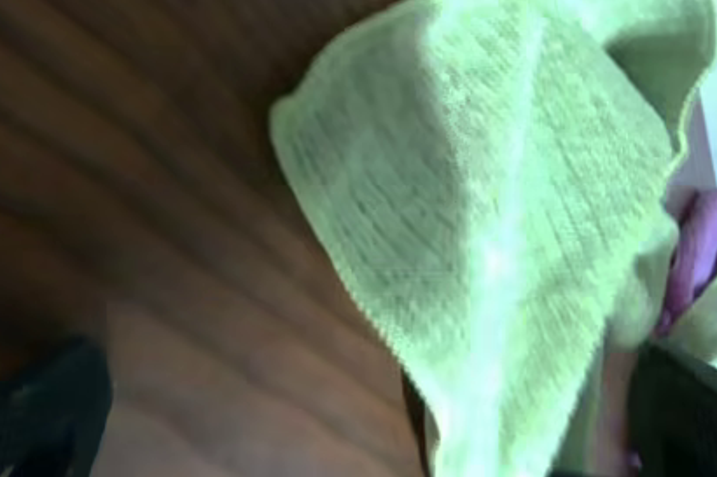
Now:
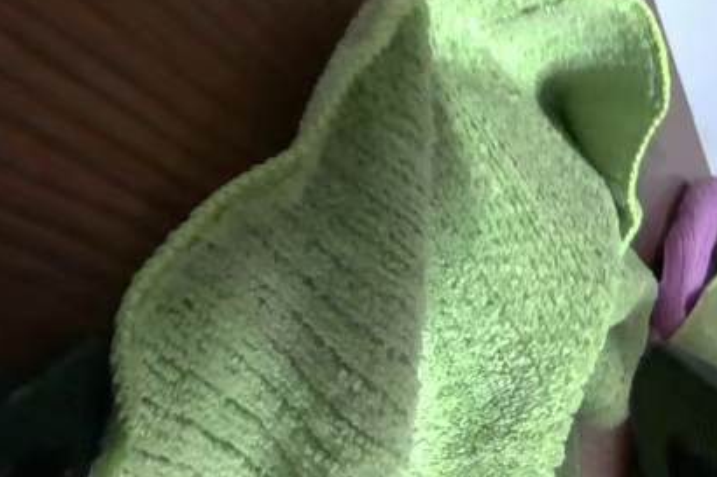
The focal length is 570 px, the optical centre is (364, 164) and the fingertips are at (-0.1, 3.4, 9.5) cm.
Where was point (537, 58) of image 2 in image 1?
[609, 22]
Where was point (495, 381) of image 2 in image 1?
[565, 242]
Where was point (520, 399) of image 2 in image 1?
[584, 254]
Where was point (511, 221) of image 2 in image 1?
[593, 117]
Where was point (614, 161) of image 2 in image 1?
[667, 103]
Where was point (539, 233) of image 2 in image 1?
[614, 129]
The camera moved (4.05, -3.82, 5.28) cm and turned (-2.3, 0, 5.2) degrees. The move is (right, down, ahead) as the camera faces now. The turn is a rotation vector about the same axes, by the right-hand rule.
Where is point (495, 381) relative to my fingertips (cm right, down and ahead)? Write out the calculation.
Match in image 1: (565, 242)
Lens distortion: small
Without the rotation = (565, 242) rotated by (2.3, 0, -5.2) degrees = (569, 200)
Parallax in y = 200 - 381 = -181 px
Pixels from centre = 200 - 164 = 36 px
Depth = (focal length × move down - pixels from centre × move ahead) / parallax = (570 × (-3.82) - 36 × 5.28) / (-181) = (-2177.4 - 190.08) / (-181) = -2367.48 / (-181) = 13.1 cm
Right of the camera = (x - centre x) × depth / focal length = (495 - 364) × 13.1 / 570 = 3.0 cm
Down from the camera = (y - centre y) × depth / focal length = (381 - 164) × 13.1 / 570 = 5.0 cm
From the fingertips = (right, down, depth) - fingertips = (3.0, 5.0, 13.1) - (-0.1, 3.4, 9.5) = (3.1, 1.6, 3.6) cm
Would the fingertips close on that exact spot? no
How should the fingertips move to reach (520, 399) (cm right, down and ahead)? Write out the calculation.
Match in image 1: (584, 254)
Lens distortion: small
Without the rotation = (584, 254) rotated by (2.3, 0, -5.2) degrees = (589, 211)
Parallax in y = 211 - 399 = -188 px
Pixels from centre = 211 - 164 = 47 px
Depth = (focal length × move down - pixels from centre × move ahead) / parallax = (570 × (-3.82) - 47 × 5.28) / (-188) = (-2177.4 - 248.16) / (-188) = -2425.56 / (-188) = 12.9 cm
Right of the camera = (x - centre x) × depth / focal length = (520 - 364) × 12.9 / 570 = 3.5 cm
Down from the camera = (y - centre y) × depth / focal length = (399 - 164) × 12.9 / 570 = 5.3 cm
From the fingertips = (right, down, depth) - fingertips = (3.5, 5.3, 12.9) - (-0.1, 3.4, 9.5) = (3.6, 1.9, 3.4) cm
Would the fingertips close on that exact spot? no
